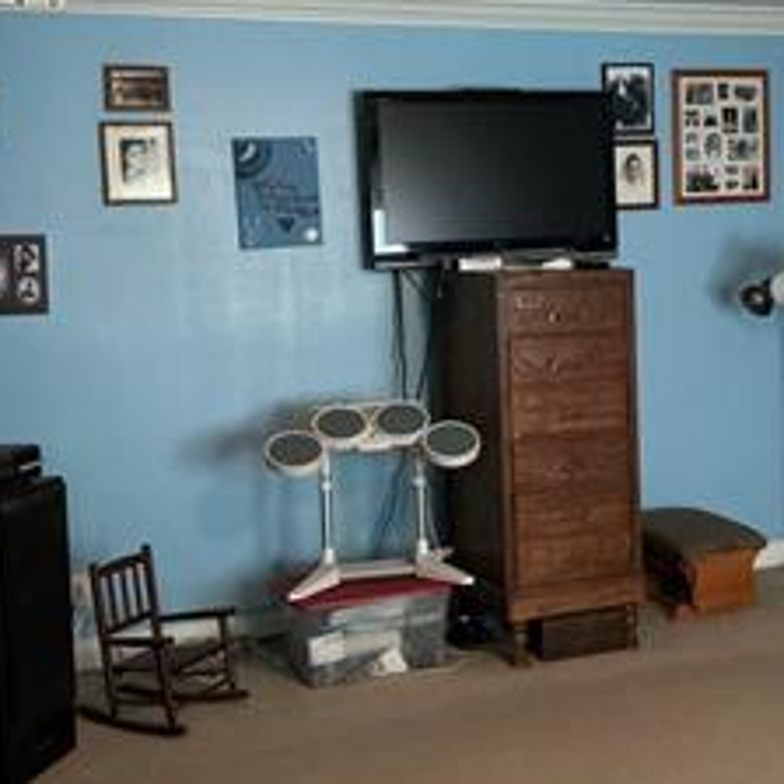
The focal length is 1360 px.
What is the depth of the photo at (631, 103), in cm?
566.7
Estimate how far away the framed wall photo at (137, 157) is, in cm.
495.3
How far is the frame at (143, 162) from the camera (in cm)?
495.3
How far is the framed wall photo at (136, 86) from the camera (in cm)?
493.6
